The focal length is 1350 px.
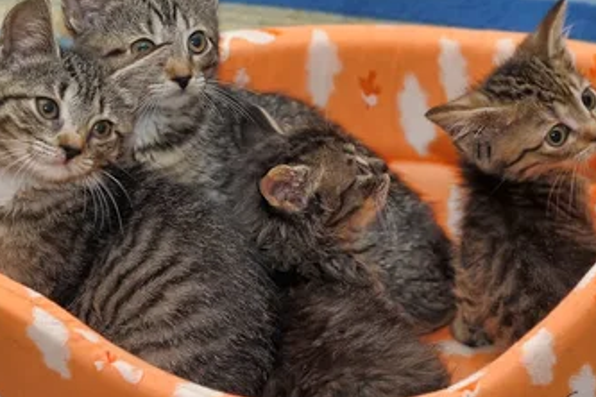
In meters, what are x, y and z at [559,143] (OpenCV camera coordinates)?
(0.59, -0.12, 3.07)

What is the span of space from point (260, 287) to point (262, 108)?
24.2 inches

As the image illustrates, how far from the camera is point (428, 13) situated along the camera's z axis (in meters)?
3.89

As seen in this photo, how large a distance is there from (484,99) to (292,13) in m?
0.96

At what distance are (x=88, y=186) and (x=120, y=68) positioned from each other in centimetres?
28

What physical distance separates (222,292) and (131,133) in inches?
20.1

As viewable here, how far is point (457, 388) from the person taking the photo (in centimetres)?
230

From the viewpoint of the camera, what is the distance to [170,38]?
307 cm

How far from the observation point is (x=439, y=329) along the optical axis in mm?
3292

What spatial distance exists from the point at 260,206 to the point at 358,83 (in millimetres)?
820

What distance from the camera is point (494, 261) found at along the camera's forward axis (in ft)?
9.84

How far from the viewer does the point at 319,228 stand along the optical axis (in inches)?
115

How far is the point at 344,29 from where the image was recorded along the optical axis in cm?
360

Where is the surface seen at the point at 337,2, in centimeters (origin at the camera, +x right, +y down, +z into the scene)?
(11, -57, 389)

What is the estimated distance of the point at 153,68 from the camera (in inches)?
116

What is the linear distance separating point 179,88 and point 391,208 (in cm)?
55

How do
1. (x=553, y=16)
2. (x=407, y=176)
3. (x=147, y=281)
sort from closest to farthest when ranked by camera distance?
1. (x=147, y=281)
2. (x=553, y=16)
3. (x=407, y=176)

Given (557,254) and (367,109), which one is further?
(367,109)

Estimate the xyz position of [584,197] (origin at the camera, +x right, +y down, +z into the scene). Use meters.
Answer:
(0.69, 0.00, 3.26)

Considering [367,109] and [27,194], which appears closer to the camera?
[27,194]

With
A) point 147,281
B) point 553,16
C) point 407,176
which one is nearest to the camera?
point 147,281

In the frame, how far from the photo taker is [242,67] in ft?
11.7

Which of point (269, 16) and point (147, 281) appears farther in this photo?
point (269, 16)
